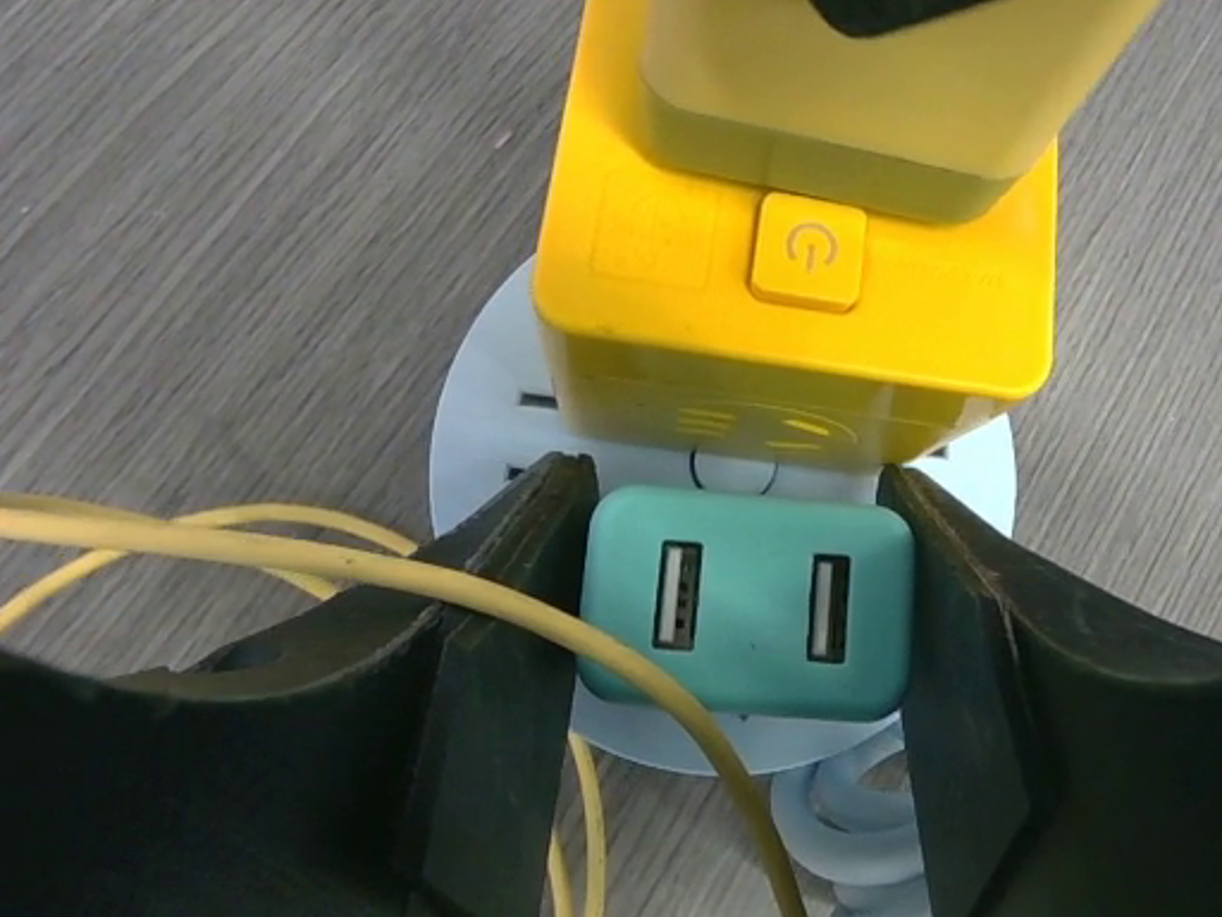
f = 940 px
Input: Not the length, the width: how wide is the teal USB charger @ (769, 605)? Reply in plain English.
Output: 0.025m
Input: What size is the teal USB charger @ (769, 605) along its longest edge? Reply in plain English.
Output: It's 0.039m long.
